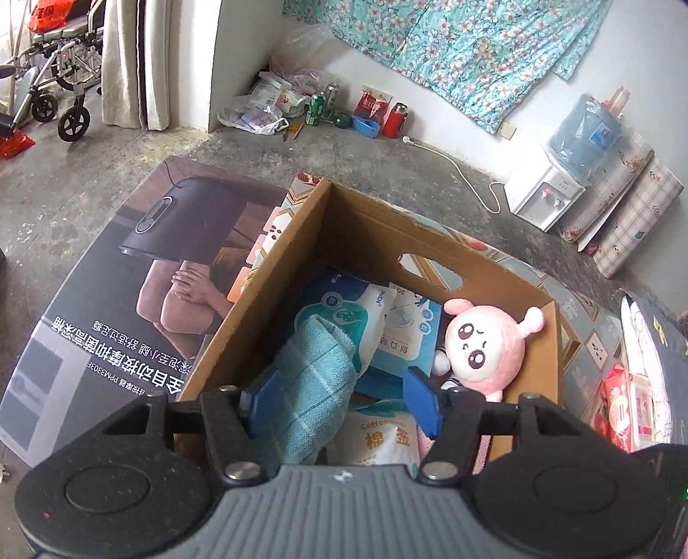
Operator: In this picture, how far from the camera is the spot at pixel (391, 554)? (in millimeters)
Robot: 36
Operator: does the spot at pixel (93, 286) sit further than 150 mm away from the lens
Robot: Yes.
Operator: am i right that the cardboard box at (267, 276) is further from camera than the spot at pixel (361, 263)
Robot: No.
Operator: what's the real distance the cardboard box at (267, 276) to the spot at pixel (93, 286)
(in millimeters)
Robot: 286
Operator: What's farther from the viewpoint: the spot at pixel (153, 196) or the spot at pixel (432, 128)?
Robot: spot at pixel (432, 128)
